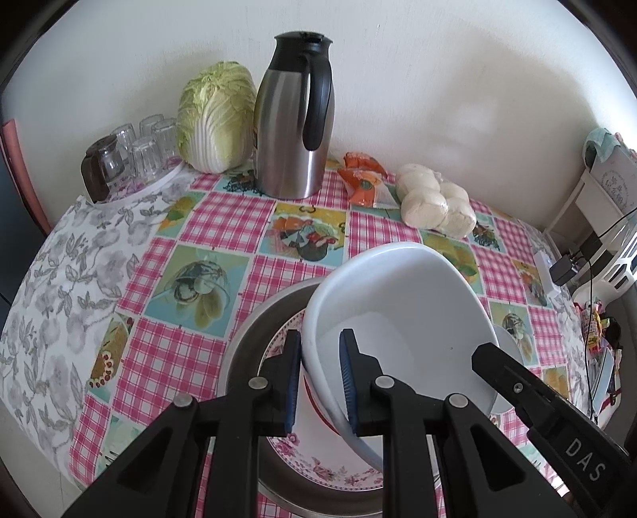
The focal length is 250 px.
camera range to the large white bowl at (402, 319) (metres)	0.154
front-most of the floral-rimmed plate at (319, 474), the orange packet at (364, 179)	floral-rimmed plate
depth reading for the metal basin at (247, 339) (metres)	0.199
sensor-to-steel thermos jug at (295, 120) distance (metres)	0.292
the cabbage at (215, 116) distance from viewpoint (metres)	0.299
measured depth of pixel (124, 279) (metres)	0.266
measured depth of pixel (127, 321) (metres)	0.236
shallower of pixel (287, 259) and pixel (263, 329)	pixel (263, 329)
